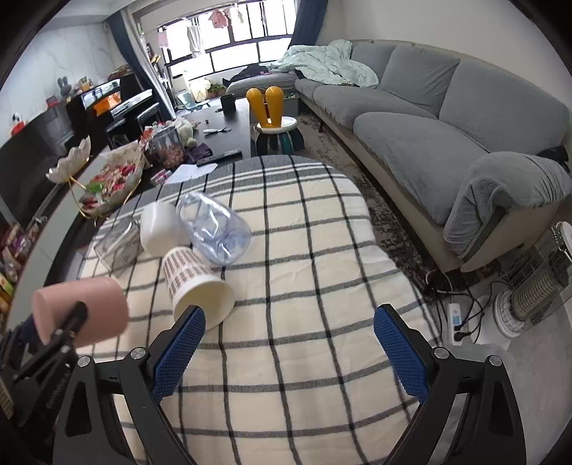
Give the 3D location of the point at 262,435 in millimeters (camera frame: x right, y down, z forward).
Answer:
(-26, 187, 158)

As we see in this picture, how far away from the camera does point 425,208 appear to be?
1.929ft

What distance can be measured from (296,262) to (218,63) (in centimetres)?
488.8

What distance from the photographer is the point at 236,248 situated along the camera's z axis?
27.8 centimetres

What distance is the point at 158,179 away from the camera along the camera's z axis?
0.626m

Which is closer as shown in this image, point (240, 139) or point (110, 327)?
point (110, 327)

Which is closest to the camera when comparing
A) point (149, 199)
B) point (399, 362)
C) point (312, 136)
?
point (399, 362)

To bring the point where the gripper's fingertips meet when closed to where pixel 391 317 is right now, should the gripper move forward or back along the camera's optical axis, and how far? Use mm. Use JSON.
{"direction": "back", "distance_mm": 36}

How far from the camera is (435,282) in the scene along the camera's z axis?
0.716m

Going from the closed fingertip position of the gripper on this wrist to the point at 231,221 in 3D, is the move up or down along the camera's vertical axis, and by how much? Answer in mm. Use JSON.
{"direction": "up", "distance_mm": 66}

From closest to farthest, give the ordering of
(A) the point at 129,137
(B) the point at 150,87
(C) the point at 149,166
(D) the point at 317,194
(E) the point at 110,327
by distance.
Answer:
(E) the point at 110,327 → (D) the point at 317,194 → (C) the point at 149,166 → (A) the point at 129,137 → (B) the point at 150,87

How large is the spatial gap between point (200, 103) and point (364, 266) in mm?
3068

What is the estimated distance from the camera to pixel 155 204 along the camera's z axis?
11.64 inches

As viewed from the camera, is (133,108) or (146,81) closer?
(133,108)

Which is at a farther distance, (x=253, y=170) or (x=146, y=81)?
(x=146, y=81)

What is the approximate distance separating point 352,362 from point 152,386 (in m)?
0.197

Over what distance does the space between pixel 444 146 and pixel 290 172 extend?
674 millimetres

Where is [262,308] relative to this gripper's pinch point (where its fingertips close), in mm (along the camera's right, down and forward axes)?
(-33, 36, 121)

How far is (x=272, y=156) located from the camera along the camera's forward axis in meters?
0.460

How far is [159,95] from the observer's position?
7.069 feet

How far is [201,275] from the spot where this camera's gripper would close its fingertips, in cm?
12.5

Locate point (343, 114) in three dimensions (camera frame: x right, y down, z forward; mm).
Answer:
(286, -692, 987)

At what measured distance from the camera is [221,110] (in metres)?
1.153

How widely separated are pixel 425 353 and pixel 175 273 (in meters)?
0.235

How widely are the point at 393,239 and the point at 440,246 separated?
12.75 inches

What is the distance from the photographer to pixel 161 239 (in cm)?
28.3

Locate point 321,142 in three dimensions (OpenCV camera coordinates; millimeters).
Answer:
(244, -782, 1530)
